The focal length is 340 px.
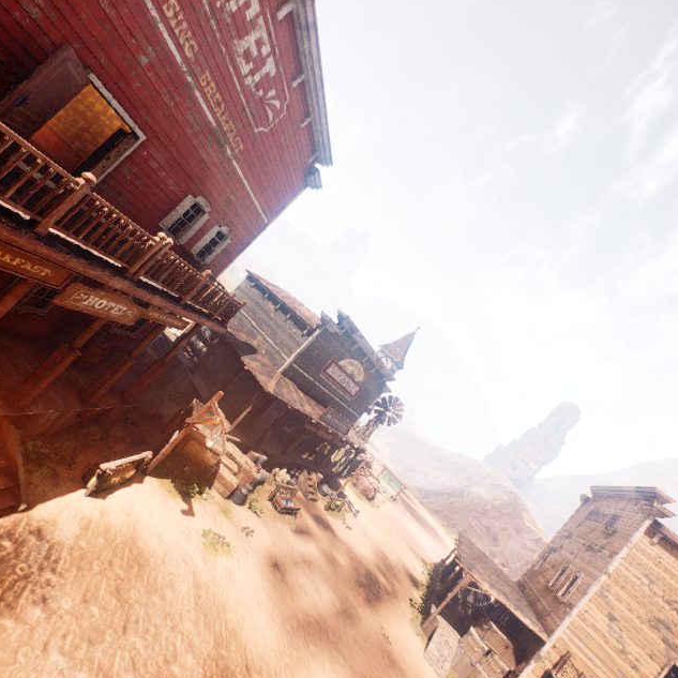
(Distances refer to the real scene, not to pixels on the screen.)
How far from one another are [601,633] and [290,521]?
14346 mm

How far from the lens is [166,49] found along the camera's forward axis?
7.41 meters

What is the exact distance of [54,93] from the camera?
599 centimetres

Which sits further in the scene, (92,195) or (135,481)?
(135,481)

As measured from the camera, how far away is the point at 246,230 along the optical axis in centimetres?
1451

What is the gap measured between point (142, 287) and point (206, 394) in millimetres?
11118

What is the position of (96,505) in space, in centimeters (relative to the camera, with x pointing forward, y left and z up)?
(835, 592, -406)

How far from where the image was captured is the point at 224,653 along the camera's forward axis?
7747 mm

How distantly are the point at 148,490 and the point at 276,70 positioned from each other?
12881 millimetres

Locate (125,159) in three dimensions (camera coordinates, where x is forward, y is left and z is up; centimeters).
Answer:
(841, 524, 442)

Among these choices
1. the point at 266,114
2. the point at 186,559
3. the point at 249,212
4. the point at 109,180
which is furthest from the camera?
the point at 249,212

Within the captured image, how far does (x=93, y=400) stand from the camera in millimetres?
9489

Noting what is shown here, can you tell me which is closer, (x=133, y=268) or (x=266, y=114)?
(x=133, y=268)

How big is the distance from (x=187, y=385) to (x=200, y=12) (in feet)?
47.6

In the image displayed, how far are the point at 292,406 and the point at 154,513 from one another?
24.5ft

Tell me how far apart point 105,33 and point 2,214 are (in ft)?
15.1

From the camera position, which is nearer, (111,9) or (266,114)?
(111,9)

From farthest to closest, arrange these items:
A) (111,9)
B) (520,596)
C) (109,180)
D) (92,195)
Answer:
1. (520,596)
2. (109,180)
3. (111,9)
4. (92,195)

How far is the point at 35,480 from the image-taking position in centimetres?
755

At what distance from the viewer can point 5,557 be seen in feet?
19.8

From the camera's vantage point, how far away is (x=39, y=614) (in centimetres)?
573

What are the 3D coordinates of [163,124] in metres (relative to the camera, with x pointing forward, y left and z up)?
(8.52, 4.37, 5.32)

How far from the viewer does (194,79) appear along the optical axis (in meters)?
8.34
